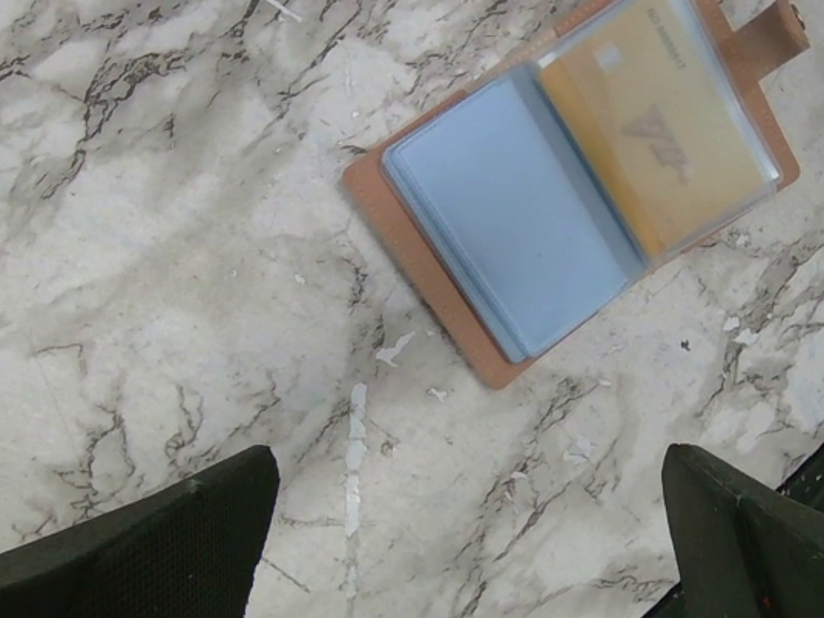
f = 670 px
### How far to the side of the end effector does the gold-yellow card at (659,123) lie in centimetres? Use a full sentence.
Lining my fingers up with the gold-yellow card at (659,123) takes a sideways move of 7.0cm right.

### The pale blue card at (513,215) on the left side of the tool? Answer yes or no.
No

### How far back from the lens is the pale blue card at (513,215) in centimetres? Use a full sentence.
From the viewpoint of this photo, the pale blue card at (513,215) is 25.4cm away.

